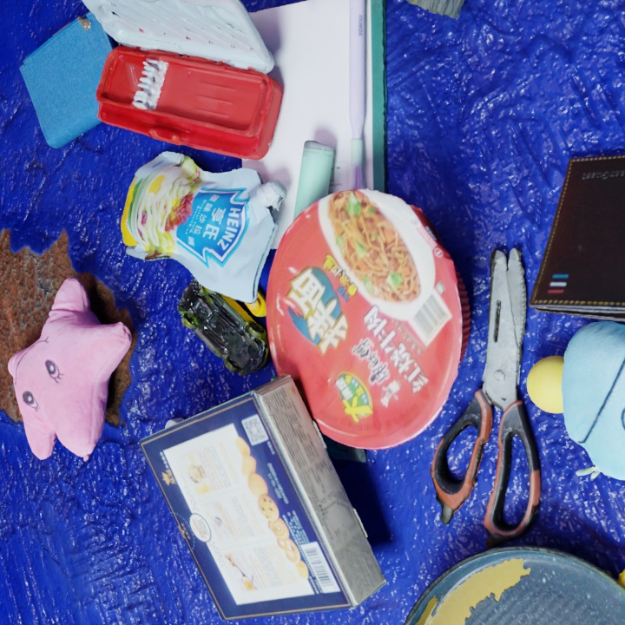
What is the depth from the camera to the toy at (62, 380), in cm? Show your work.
Edge pixels: (86, 293), (34, 454)
Physical span across the line of sight: about 17.1 cm
Span in the image = sqrt((86 - 34)^2 + (454 - 293)^2) = 169 px
Focal length: about 800 px
Depth = focal length * physical span / span in the image = 800 * 17.1 / 169 = 80.9 cm
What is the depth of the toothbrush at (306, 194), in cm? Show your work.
Edge pixels: (323, 144), (276, 363)
Physical span across the line of sight: about 18.9 cm
Span in the image = sqrt((323 - 276)^2 + (363 - 144)^2) = 224 px
Depth = focal length * physical span / span in the image = 800 * 18.9 / 224 = 67.5 cm
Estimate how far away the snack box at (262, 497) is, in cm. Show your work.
Edge pixels: (240, 395), (340, 608)
Physical span across the line of sight: about 19.5 cm
Span in the image = sqrt((340 - 240)^2 + (608 - 395)^2) = 235 px
Depth = focal length * physical span / span in the image = 800 * 19.5 / 235 = 66.4 cm
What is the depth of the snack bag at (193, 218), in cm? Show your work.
Edge pixels: (126, 196), (273, 240)
Physical span across the line of sight: about 13.8 cm
Span in the image = sqrt((273 - 126)^2 + (240 - 196)^2) = 153 px
Depth = focal length * physical span / span in the image = 800 * 13.8 / 153 = 72.2 cm
